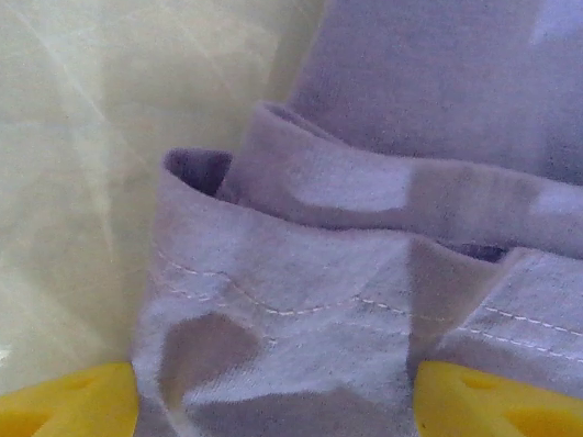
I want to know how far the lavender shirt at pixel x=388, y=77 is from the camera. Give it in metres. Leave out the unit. 0.083
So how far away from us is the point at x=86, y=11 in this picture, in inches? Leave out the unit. 3.0
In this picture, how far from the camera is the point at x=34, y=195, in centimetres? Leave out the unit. 8.2
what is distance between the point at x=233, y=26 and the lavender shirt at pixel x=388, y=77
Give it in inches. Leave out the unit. 1.2
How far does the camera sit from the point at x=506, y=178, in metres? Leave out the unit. 0.078
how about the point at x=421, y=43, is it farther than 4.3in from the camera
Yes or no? No
